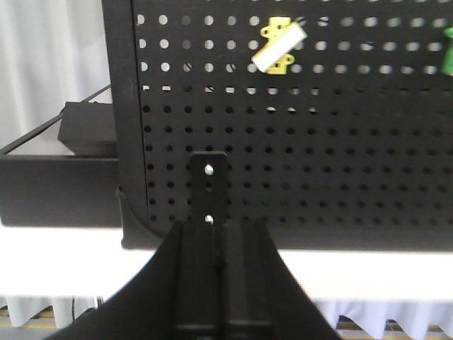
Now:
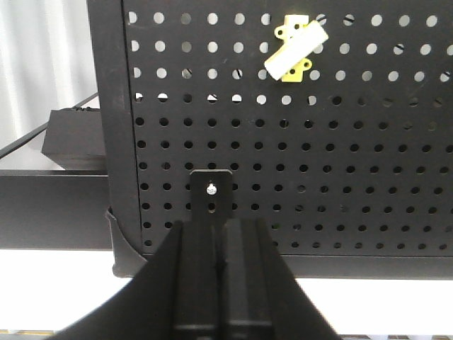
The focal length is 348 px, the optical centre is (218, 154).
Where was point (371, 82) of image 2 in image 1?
[344, 74]
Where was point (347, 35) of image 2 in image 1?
[323, 34]
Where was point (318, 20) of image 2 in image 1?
[298, 21]
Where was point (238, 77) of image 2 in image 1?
[231, 70]
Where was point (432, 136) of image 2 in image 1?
[400, 121]
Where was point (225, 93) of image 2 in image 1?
[220, 84]
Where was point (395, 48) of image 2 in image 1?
[364, 45]
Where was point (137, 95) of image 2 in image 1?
[144, 87]
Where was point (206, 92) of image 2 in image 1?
[203, 83]
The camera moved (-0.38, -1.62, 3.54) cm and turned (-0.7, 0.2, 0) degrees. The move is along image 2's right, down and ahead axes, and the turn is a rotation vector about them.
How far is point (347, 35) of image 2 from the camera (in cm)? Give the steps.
In image 1: (323, 34)
Lens distortion: small
Corrected for the turn = (323, 34) rotated by (0.7, -0.2, 0) degrees = (322, 29)
Disparity in x = 322 − 347 = -25 px
Pixels from centre = 322 − 218 = 104 px
Depth = (focal length × move right − pixels from centre × move ahead) ÷ disparity = (348 × (-0.38) − 104 × 3.54) ÷ (-25) = (-132.24 − 368.16) ÷ (-25) = -500.4 ÷ (-25) = 20.0 cm
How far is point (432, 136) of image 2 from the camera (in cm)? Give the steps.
In image 1: (400, 121)
Lens distortion: small
Corrected for the turn = (400, 121) rotated by (0.7, -0.2, 0) degrees = (399, 117)
Disparity in x = 399 − 432 = -33 px
Pixels from centre = 399 − 218 = 181 px
Depth = (focal length × move right − pixels from centre × move ahead) ÷ disparity = (348 × (-0.38) − 181 × 3.54) ÷ (-33) = (-132.24 − 640.74) ÷ (-33) = -772.98 ÷ (-33) = 23.4 cm
